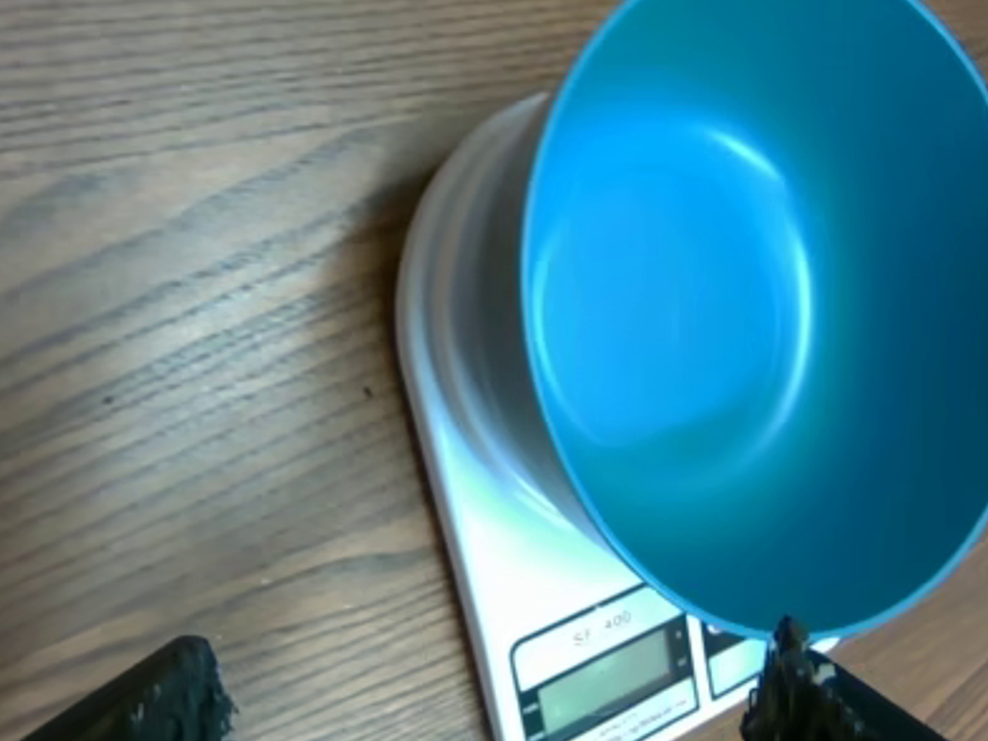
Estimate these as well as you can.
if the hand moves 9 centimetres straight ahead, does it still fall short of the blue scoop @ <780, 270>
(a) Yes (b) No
(a)
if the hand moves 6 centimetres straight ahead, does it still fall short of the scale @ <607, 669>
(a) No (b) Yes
(b)
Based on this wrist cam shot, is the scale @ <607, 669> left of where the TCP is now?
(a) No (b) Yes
(a)
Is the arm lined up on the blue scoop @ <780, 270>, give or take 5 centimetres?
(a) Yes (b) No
(b)
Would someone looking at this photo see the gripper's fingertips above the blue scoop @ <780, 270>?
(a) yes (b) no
(b)
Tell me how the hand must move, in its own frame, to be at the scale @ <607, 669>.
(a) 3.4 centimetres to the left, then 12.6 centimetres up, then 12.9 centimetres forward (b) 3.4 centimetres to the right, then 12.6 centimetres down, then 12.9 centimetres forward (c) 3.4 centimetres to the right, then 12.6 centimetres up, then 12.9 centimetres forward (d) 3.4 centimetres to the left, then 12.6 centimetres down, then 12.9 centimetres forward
(b)
